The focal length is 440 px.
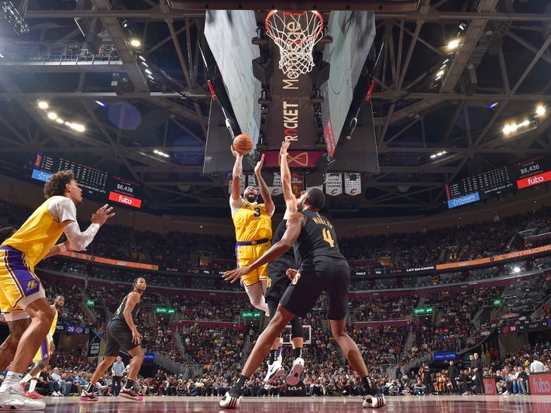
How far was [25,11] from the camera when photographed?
13405 millimetres

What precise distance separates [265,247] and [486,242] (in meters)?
32.1

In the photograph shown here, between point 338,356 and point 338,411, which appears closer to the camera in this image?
point 338,411

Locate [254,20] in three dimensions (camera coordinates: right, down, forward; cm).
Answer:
(-60, -533, 1257)

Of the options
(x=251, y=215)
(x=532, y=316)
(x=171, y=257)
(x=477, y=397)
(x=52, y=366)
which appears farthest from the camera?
(x=171, y=257)

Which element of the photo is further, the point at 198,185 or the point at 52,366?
the point at 198,185

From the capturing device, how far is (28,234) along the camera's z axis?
4.16 metres

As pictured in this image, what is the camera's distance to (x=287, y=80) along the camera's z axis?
13.1m

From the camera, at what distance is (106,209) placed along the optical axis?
4622 mm

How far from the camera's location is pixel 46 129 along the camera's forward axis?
23.2 m

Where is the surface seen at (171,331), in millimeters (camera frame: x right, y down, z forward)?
(-7610, 9131, 31934)

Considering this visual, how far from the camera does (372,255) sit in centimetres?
3837

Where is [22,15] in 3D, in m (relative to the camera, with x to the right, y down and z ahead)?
(-7.66, -5.76, 13.05)

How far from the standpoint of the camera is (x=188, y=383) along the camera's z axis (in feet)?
69.4

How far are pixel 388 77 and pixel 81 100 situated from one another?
47.6ft

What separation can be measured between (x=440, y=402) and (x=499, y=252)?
29.7 m

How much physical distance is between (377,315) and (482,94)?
20374mm

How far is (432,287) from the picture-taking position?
35565mm

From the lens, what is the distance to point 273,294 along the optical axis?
619cm

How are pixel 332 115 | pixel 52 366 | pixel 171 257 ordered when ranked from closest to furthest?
pixel 332 115 → pixel 52 366 → pixel 171 257

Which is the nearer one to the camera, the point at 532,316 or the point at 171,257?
the point at 532,316

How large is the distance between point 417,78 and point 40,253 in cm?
1866

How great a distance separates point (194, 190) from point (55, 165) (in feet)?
37.2
